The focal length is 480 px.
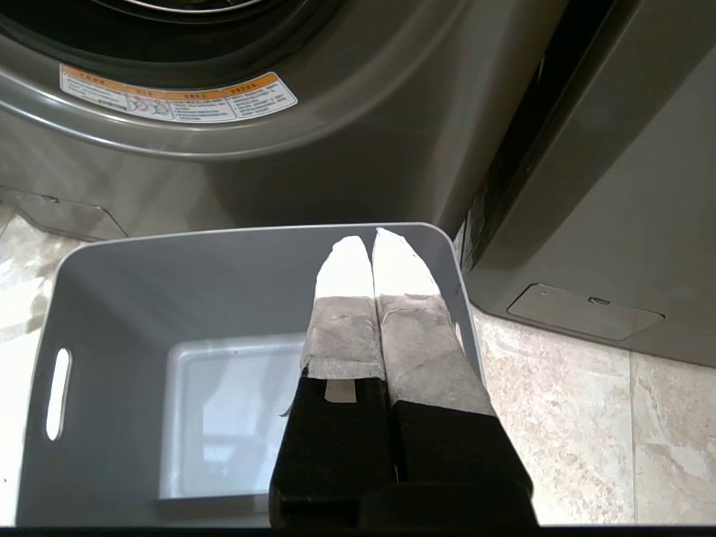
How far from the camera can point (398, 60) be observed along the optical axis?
1.310ft

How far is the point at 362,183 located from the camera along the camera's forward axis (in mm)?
533

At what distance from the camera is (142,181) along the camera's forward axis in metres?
0.57

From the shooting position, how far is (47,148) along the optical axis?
1.765 feet

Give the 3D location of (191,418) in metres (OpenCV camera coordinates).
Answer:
(-0.237, 0.211, 0.667)

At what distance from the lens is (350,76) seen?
0.43m

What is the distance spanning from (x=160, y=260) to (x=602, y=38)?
44.3cm

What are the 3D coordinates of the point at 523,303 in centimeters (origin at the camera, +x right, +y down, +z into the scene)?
(22.5, 4.7, 67.2)

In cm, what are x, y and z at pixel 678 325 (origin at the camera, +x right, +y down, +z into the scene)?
(40.3, 7.2, 62.9)

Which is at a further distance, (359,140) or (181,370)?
(181,370)

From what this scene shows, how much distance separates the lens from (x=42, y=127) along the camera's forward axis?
0.50m

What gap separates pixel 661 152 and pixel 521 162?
0.437 feet

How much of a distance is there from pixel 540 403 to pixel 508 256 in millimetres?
251

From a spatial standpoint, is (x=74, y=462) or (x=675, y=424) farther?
(x=675, y=424)

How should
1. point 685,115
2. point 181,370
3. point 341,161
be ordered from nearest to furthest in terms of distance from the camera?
point 685,115 → point 341,161 → point 181,370

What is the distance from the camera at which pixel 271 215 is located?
0.61 meters

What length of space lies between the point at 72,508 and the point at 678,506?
738 millimetres

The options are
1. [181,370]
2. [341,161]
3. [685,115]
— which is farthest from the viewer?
[181,370]

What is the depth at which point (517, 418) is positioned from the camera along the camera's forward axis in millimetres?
697

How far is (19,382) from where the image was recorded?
26.46 inches

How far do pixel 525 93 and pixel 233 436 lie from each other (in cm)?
55.5

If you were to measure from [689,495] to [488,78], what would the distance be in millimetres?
639

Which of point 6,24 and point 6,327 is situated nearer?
point 6,24
